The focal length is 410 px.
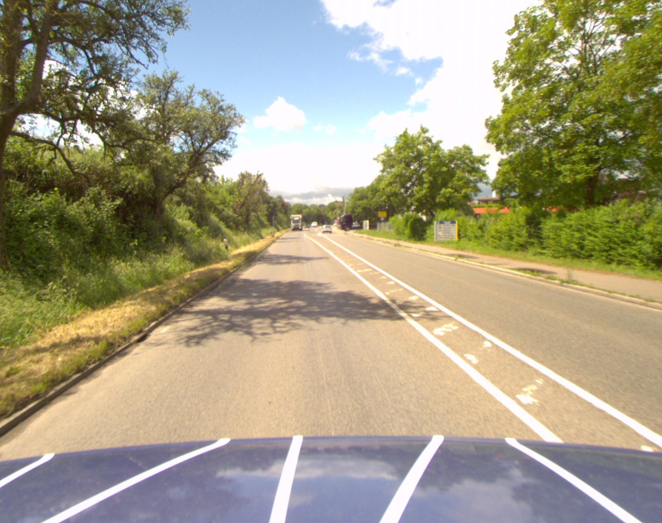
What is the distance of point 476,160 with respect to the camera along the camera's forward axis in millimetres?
35914

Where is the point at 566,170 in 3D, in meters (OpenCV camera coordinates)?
(8.49, -3.34, 15.64)

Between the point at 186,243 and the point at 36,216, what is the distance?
10.2 metres

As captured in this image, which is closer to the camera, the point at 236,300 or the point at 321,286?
the point at 236,300

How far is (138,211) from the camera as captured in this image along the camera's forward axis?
55.2ft

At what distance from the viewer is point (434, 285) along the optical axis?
37.2 ft

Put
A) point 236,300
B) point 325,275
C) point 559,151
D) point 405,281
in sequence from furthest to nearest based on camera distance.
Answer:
1. point 559,151
2. point 325,275
3. point 405,281
4. point 236,300

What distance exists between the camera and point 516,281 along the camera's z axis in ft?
40.7

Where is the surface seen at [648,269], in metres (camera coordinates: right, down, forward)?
(9.50, 0.18, 13.44)

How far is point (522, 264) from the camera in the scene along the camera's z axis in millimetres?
16829

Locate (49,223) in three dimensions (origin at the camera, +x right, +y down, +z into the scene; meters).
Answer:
(-8.06, -1.07, 11.18)

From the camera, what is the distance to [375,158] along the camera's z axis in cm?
3659

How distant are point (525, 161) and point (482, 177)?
51.4 feet

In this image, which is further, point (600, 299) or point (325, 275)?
point (325, 275)

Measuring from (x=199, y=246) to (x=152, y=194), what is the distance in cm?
505

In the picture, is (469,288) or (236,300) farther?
(469,288)

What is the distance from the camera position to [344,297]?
946 centimetres

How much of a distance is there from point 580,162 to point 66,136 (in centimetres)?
1761

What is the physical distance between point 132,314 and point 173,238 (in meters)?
13.2

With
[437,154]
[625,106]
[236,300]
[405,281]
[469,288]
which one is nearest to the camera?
[236,300]

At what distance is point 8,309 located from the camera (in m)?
6.96

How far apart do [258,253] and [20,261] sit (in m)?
14.1

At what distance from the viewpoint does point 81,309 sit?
8321 millimetres
